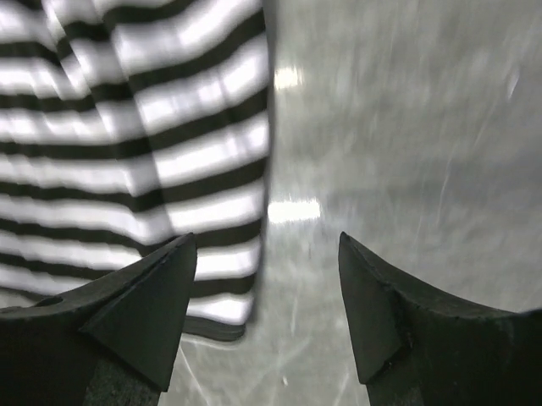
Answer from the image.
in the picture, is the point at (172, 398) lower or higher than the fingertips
The point at (172, 398) is lower in the picture.
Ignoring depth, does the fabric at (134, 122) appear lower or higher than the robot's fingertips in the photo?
The fabric at (134, 122) is higher in the photo.
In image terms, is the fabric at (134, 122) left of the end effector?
yes
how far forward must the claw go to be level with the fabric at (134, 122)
0.119 m along the approach axis.
